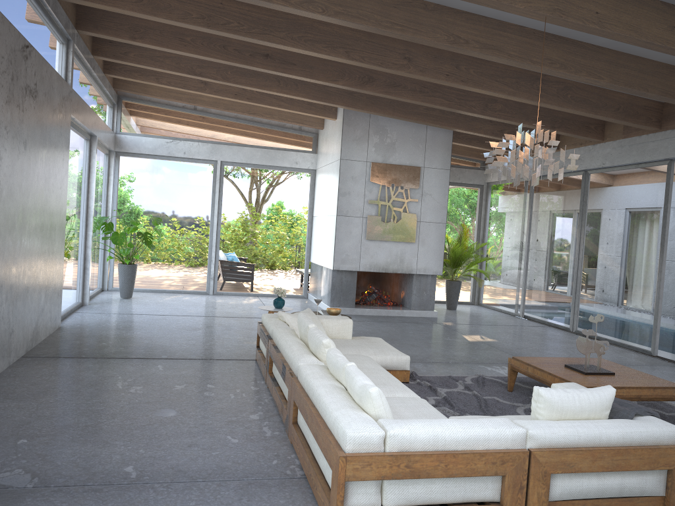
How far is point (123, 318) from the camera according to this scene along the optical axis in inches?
327

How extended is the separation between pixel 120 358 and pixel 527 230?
8.08 m

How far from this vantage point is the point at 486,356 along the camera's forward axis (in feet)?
24.0

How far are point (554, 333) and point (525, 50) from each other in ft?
16.8

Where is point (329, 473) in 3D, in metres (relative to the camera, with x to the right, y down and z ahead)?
(-0.04, 1.10, 2.93)

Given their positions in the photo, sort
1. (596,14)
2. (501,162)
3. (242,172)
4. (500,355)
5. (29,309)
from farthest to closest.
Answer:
(242,172) → (500,355) → (29,309) → (596,14) → (501,162)

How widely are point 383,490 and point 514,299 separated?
944 centimetres

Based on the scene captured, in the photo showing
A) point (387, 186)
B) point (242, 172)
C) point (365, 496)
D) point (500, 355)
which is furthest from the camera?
point (242, 172)

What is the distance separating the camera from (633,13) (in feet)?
16.9

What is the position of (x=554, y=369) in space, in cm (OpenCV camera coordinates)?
(192, 103, 520)

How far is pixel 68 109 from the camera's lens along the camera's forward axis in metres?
7.15

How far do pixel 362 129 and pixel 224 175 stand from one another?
3.18m

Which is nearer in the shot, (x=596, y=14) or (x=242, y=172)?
(x=596, y=14)

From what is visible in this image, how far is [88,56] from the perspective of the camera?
323 inches

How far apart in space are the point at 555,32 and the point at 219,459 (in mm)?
5437

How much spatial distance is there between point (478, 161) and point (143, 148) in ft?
23.1

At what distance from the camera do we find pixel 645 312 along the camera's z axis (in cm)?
837

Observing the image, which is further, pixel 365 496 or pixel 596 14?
pixel 596 14

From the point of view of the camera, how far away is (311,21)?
685 centimetres

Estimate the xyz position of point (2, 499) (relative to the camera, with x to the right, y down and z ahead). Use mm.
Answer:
(-1671, 1230, 2920)

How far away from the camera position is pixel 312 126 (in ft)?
37.7

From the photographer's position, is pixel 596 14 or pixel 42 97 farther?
pixel 42 97

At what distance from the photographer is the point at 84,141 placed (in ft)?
29.2
